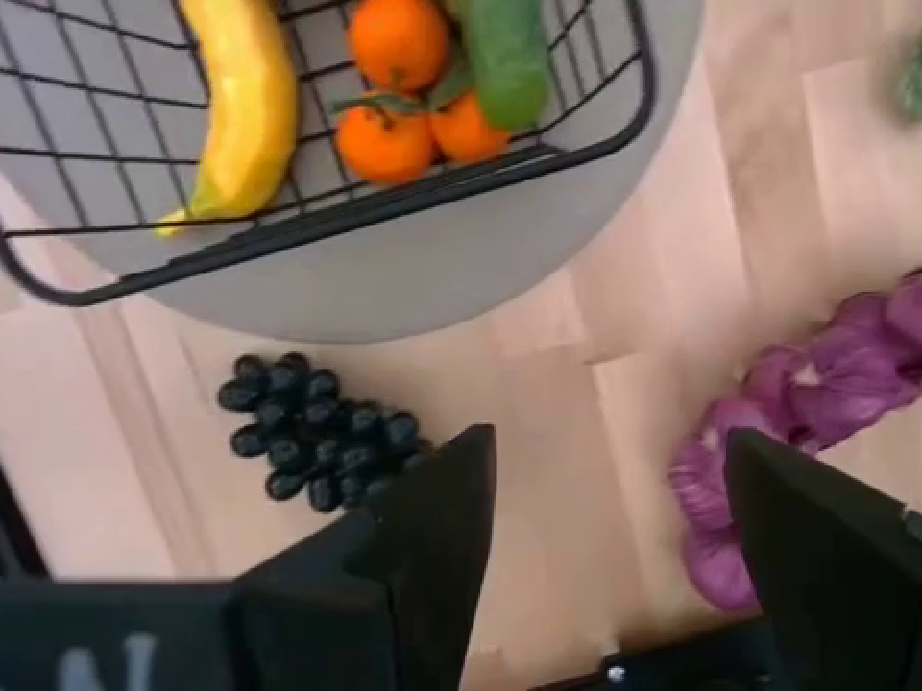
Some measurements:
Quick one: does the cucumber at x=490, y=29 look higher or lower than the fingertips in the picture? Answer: Higher.
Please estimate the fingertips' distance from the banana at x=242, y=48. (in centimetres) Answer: 26.5 centimetres.
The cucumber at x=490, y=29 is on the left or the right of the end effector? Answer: Left.
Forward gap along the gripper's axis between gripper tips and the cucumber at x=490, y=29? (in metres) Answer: 0.178 metres.
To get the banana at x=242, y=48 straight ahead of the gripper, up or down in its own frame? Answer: Up.
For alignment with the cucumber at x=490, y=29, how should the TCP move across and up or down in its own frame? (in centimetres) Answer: 3.7 centimetres left, 8.6 centimetres up.
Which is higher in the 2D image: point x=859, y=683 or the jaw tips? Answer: The jaw tips.
